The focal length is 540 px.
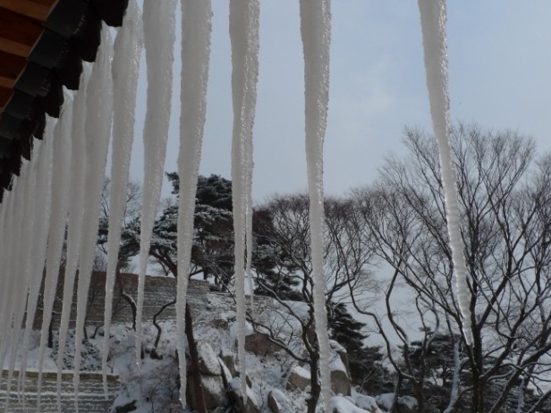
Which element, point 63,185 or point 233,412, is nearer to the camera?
point 63,185

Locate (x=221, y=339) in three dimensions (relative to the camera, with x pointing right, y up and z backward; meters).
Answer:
(-1.80, -4.41, -17.86)

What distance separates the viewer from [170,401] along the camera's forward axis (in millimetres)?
14225

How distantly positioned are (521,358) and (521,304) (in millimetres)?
1123

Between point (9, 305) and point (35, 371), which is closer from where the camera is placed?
point (9, 305)

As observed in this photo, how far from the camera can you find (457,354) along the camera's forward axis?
11651mm

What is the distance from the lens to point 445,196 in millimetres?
861

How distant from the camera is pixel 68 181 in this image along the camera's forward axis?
212 cm

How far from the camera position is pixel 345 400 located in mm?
12495

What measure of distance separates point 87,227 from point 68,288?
229mm

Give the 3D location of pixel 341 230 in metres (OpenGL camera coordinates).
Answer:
(1.60, -0.58, -13.17)

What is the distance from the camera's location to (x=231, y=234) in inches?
716

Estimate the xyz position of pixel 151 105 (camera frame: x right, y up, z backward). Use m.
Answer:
(-0.31, 0.25, -1.34)

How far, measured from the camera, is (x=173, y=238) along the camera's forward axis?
1742cm

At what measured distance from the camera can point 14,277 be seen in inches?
103

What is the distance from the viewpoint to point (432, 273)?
1091 cm

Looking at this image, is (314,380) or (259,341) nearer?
(314,380)

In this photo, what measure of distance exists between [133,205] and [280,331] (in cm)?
652

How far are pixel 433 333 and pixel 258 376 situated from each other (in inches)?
256

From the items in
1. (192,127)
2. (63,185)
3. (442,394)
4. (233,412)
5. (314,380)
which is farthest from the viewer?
(442,394)

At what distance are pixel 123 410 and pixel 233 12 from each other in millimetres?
14554

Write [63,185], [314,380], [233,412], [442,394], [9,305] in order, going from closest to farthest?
[63,185] → [9,305] → [314,380] → [233,412] → [442,394]

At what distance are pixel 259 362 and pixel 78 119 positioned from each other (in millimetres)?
16201
